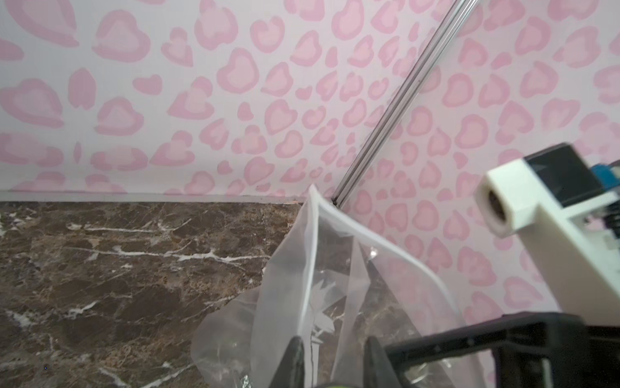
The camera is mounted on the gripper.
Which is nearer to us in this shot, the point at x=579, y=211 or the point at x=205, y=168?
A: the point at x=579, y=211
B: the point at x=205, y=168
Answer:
A
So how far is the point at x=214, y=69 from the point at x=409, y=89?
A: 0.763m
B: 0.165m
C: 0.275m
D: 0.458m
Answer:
D
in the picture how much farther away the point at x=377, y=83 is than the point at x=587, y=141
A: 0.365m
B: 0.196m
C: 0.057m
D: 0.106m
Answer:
B
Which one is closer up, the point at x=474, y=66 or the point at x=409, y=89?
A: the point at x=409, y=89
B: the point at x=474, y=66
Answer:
B
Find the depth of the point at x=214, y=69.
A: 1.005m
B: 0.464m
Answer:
B
